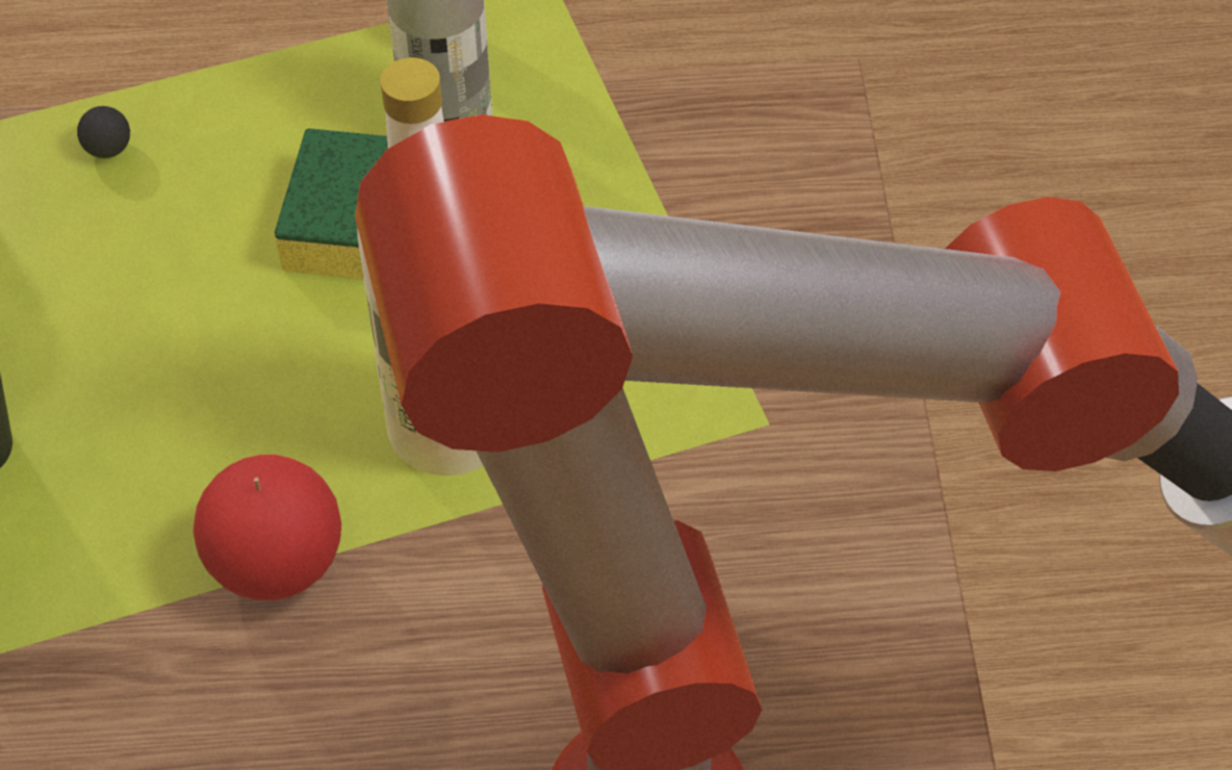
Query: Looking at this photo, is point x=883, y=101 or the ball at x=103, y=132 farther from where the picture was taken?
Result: Point x=883, y=101 lies farther out.
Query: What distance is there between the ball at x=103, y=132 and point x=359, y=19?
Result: It comes to 4.7 ft.
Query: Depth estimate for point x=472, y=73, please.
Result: The camera is 4.7 ft from point x=472, y=73.
